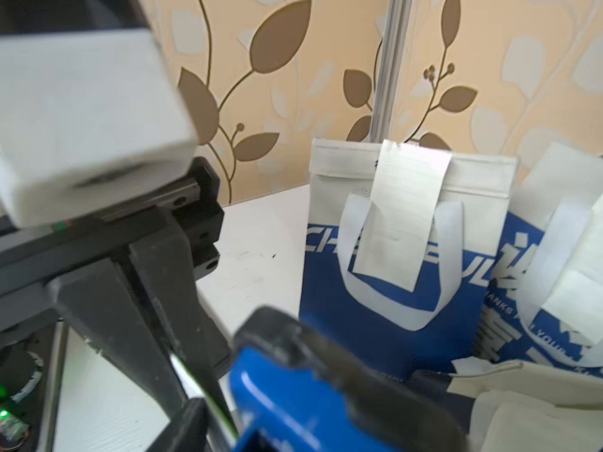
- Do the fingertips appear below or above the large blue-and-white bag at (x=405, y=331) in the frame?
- below
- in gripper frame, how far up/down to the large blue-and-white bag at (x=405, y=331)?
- 15.2 cm down
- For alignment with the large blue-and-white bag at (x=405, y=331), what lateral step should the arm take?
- 12.6 cm right
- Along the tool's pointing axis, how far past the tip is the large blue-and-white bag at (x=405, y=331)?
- 21.0 cm
